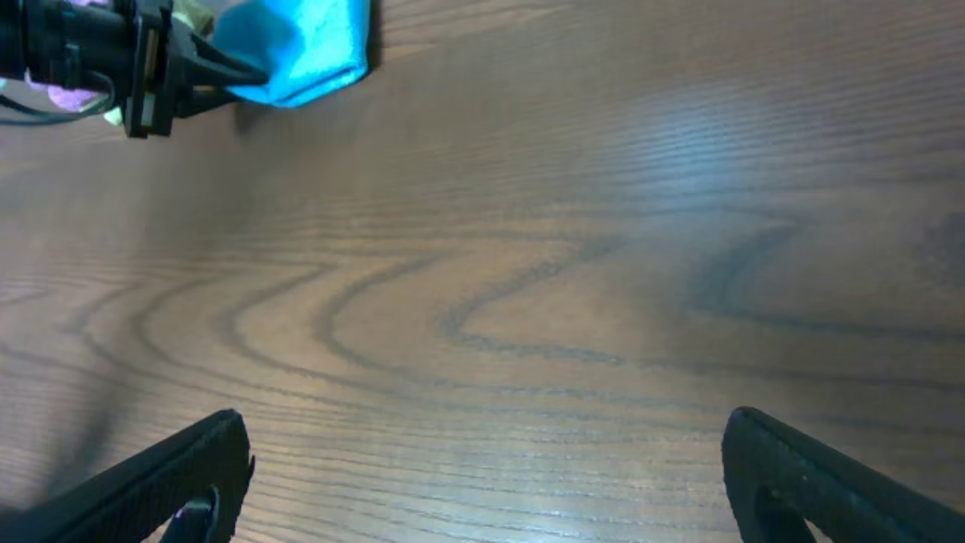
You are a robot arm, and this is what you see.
left or right the cloth at 299,38: Left.
fingertip plane to the cloth at 299,38: 0.378m.
